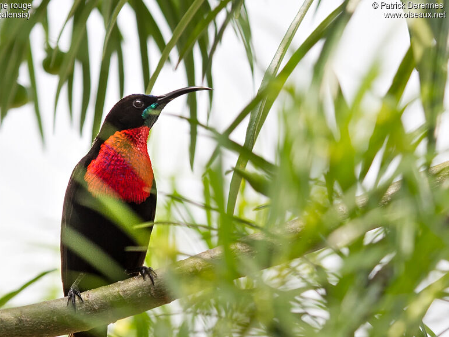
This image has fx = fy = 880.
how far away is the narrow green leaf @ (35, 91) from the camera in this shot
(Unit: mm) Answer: 430 mm.
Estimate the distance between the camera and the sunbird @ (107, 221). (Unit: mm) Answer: 412 mm.
